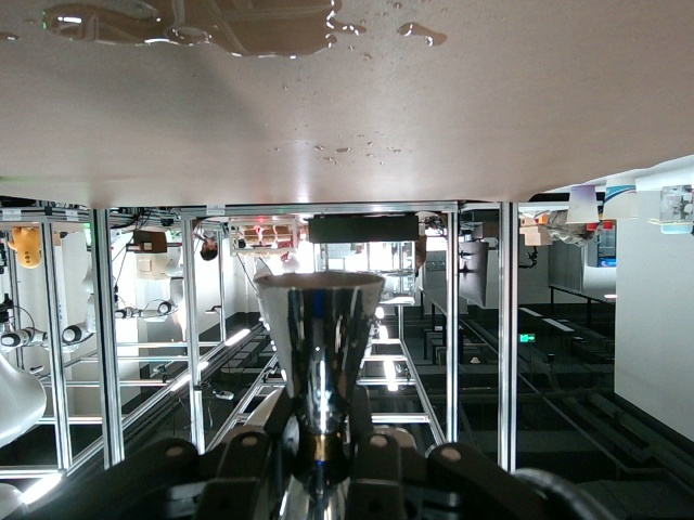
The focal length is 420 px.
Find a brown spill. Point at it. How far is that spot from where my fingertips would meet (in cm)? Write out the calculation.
Where the fingertips would meet: pixel (323, 423), depth ≈ 16.4 cm
Brown spill: pixel (264, 27), depth ≈ 19.5 cm
Ahead = object depth - fingertip depth = 19.5 - 16.4 = 3.1 cm
Right of the fingertips ≈ -3.0 cm
Down from the fingertips ≈ -17.3 cm
Distance = sqrt(ahead^2 + right^2 + down^2) = sqrt(3.1^2 + (-3.0)^2 + (-17.3)^2) = 17.8 cm
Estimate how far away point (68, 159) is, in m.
0.486
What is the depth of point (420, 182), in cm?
79.1
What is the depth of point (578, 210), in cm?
100.9
